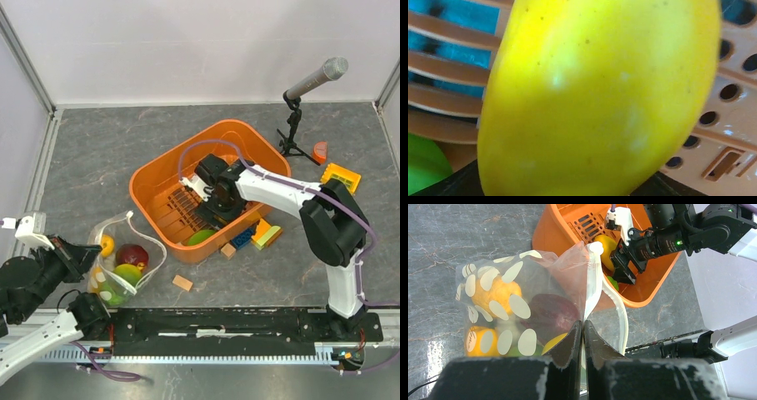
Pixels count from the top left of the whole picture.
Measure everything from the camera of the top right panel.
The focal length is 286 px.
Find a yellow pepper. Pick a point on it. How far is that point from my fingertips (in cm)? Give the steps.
Where the fingertips would meet: at (557, 162), depth ~ 15.0 cm
Yellow pepper: at (592, 96), depth ~ 8.5 cm
Ahead = object depth - fingertip depth = 8.5 - 15.0 = -6.5 cm
Right of the fingertips ~ 1.1 cm
Down from the fingertips ~ -2.7 cm
Distance = sqrt(ahead**2 + right**2 + down**2) = sqrt((-6.5)**2 + 1.1**2 + (-2.7)**2) = 7.1 cm
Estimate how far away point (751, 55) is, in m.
0.122
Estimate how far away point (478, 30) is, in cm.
11.3
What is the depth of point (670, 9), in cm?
7.3
